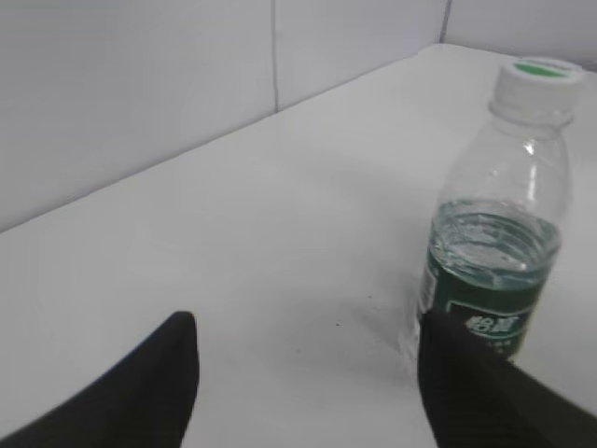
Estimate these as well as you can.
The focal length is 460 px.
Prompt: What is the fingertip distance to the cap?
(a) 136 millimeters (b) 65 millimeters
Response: (a) 136 millimeters

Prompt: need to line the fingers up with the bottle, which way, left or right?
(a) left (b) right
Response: (b) right

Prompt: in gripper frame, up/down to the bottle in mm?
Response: up 11 millimeters

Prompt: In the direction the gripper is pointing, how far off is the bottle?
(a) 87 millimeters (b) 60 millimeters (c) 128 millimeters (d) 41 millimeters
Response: (a) 87 millimeters

